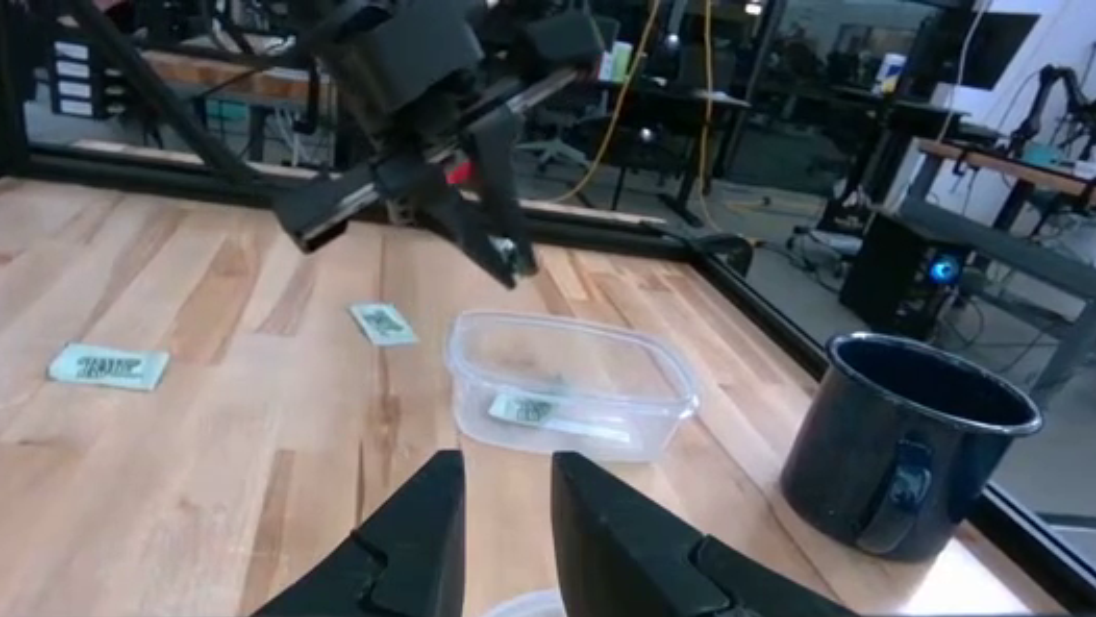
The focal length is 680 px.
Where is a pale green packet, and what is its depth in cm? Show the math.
Position in the image: (90, 365)
Opposite edges: (53, 361), (163, 372)
Size in pixels = sqrt((163 - 53)^2 + (372 - 361)^2) = 111 px
True size ≈ 6.2 cm
Depth = focal length * true size / size in pixels = 680 * 6.2 / 111 = 38.0 cm
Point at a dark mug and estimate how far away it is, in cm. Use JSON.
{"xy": [917, 417], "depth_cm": 31.5}
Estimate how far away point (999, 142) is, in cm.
331.7
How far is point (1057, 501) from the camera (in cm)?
211.4
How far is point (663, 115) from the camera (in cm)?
399.2
